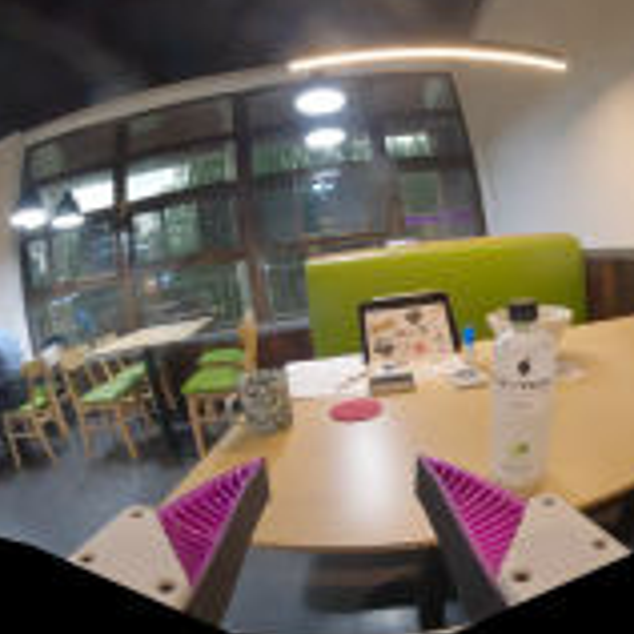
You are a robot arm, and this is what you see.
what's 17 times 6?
17 times 6 is 102.

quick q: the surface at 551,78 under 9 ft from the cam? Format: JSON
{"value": true}

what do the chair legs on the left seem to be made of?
wood

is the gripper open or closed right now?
it's open

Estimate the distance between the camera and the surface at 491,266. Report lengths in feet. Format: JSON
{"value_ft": 4.0}

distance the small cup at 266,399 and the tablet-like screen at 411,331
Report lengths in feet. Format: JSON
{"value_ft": 1.5}

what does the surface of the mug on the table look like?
it has a speckled, mottled pattern in dark and light tones.

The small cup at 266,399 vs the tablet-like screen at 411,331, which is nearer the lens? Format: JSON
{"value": "small cup"}

